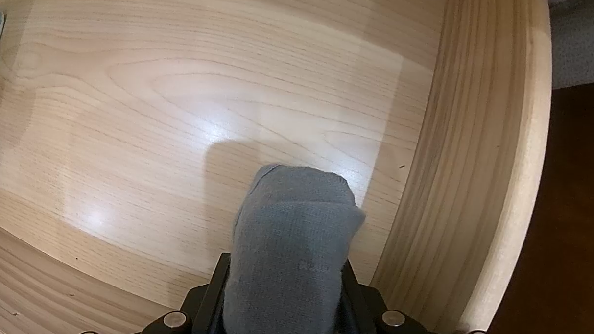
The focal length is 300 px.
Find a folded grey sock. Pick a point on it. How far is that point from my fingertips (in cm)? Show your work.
Where the fingertips would meet: at (289, 268), depth ≈ 12.9 cm
Folded grey sock: at (290, 278), depth ≈ 8.5 cm
Ahead = object depth - fingertip depth = 8.5 - 12.9 = -4.4 cm
Right of the fingertips ≈ 0.0 cm
Down from the fingertips ≈ -0.9 cm
Distance = √(ahead² + right² + down²) = √((-4.4)² + 0.0² + (-0.9)²) = 4.5 cm
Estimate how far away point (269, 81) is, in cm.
13.5
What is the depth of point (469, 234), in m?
0.093
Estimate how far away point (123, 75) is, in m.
0.127
